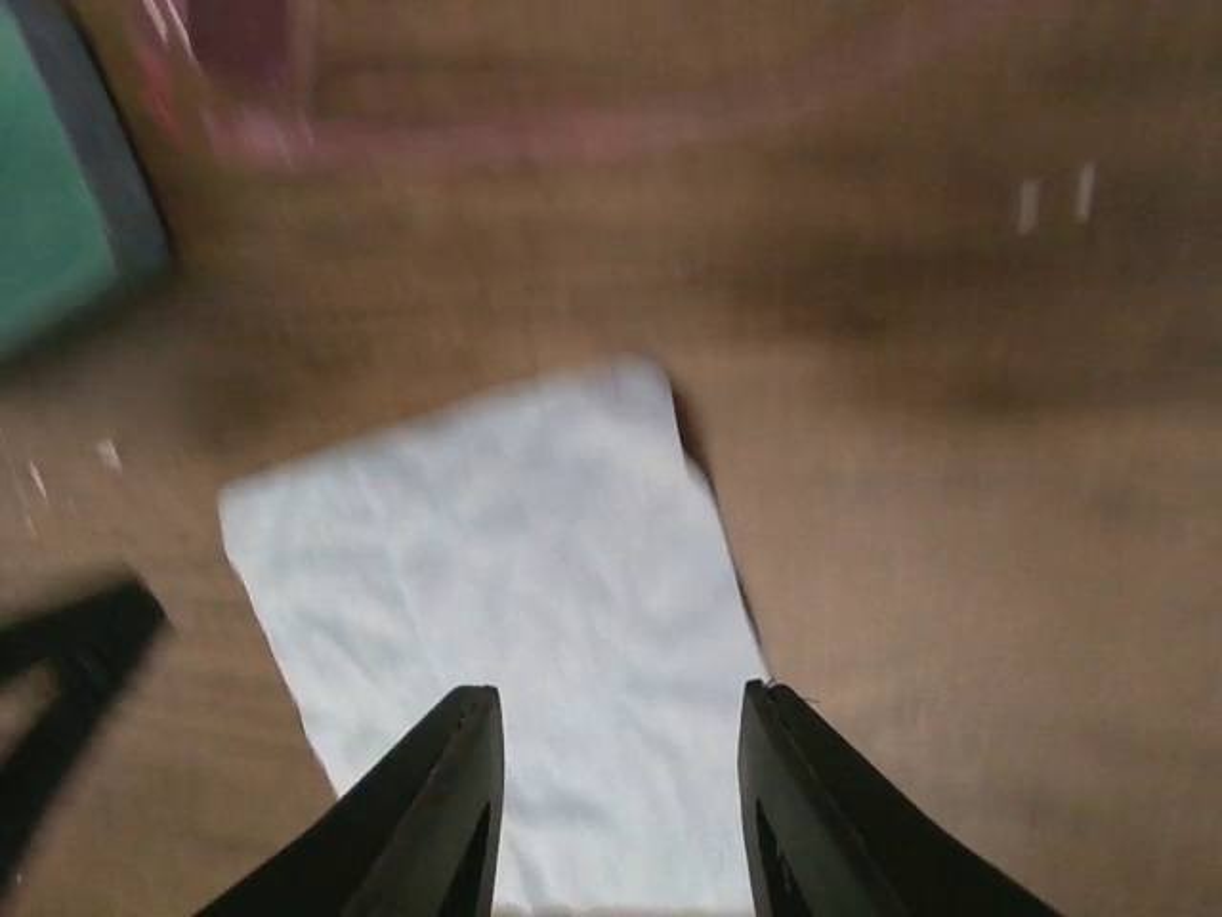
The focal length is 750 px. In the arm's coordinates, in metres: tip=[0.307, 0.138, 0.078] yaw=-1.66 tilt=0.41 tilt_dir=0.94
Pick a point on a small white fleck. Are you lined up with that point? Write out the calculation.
Small white fleck: pixel (1028, 191)
Where the gripper would land: (727, 558)
Error right in the picture ≈ 0.047 m
Error up in the picture ≈ 0.069 m
Picture right, in the arm's axes = (cos(yaw), sin(yaw)) = (cos(-1.66), sin(-1.66)) = (-0.089, -0.996)
Picture up, in the arm's axes = (-sin(yaw), cos(yaw)) = (0.996, -0.089)
Move = error right × picture right + error up × picture up = 0.047 × (-0.089, -0.996) + 0.069 × (0.996, -0.089) = (0.065, -0.053) m
Goal = tip + move = (0.307, 0.138) + (0.065, -0.053) = (0.372, 0.085) m
Length of the move = √(0.065² + (-0.053)²) = 0.084 m
Lined up (within 0.02 m)? 0.084 ≥ 0.02, so no
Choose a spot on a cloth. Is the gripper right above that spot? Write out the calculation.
Cloth: pixel (524, 543)
Where the gripper would land: (727, 558)
Error right in the picture ≈ -0.047 m
Error up in the picture ≈ -0.003 m
Picture right, in the arm's axes = (cos(yaw), sin(yaw)) = (cos(-1.66), sin(-1.66)) = (-0.089, -0.996)
Picture up, in the arm's axes = (-sin(yaw), cos(yaw)) = (0.996, -0.089)
Move = error right × picture right + error up × picture up = -0.047 × (-0.089, -0.996) + (-0.003) × (0.996, -0.089) = (0.001, 0.047) m
Goal = tip + move = (0.307, 0.138) + (0.001, 0.047) = (0.308, 0.185) m
Length of the move = √(0.001² + 0.047²) = 0.047 m
Lined up (within 0.02 m)? 0.047 ≥ 0.02, so no
